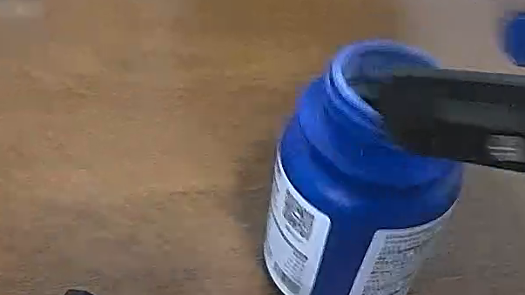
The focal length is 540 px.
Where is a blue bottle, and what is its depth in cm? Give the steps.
Location: (359, 208)
Edges: (280, 145), (444, 219)
Span in pixels = √((444 − 280)² + (219 − 145)²) = 180 px
True span ≈ 5.8 cm
Distance = focal length × true span / span in pixels = 540 × 5.8 / 180 = 17.4 cm
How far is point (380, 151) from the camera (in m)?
0.153
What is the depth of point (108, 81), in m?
0.284
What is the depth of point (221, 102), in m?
0.289
